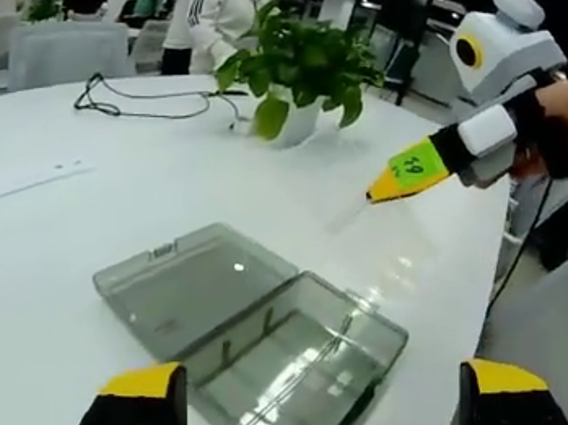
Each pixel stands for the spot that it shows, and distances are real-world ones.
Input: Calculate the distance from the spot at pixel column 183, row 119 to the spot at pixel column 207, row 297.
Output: As the crow flies, the spot at pixel column 183, row 119 to the spot at pixel column 207, row 297 is 57.4cm.
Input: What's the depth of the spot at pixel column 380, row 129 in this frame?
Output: The z-distance from the camera to the spot at pixel column 380, row 129 is 113.0cm.
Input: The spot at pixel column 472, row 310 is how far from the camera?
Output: The image puts the spot at pixel column 472, row 310 at a depth of 38.2cm.
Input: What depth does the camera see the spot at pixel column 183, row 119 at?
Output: Looking through the camera, the spot at pixel column 183, row 119 is about 75.8cm away.
